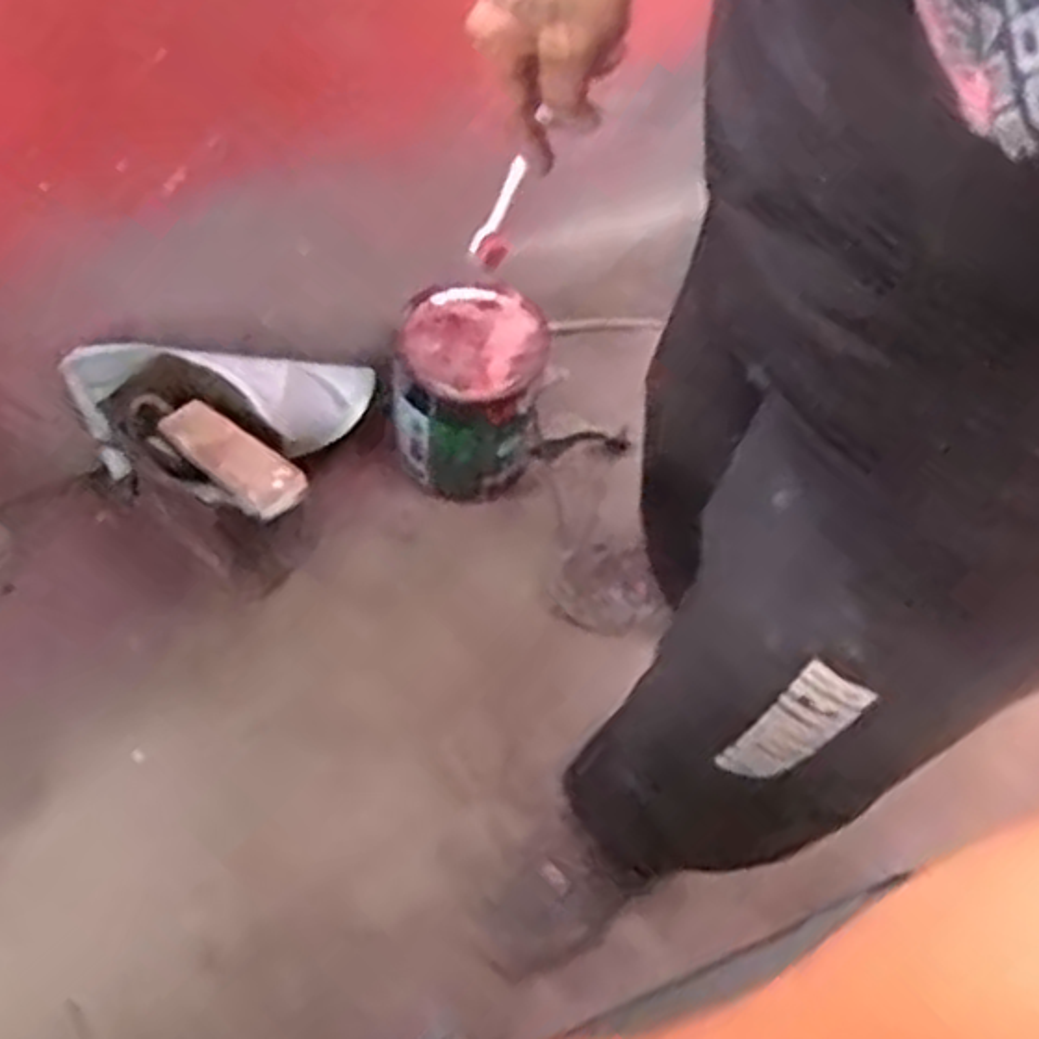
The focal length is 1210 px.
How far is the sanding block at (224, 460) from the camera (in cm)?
108.8
